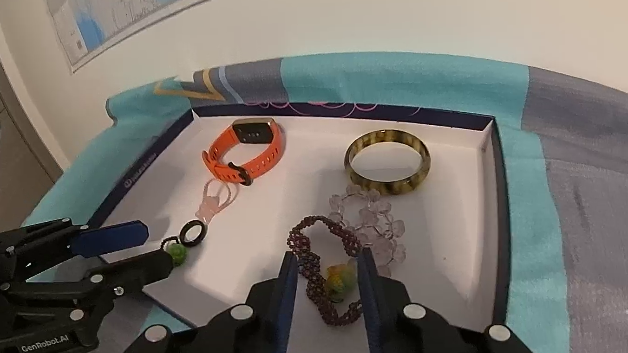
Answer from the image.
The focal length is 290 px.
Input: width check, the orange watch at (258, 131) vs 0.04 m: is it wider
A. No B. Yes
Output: B
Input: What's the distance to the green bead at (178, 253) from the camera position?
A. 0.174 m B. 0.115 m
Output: A
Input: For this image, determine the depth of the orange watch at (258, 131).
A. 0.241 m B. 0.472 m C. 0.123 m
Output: A
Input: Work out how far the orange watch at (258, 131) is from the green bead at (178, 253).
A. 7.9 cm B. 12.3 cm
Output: B
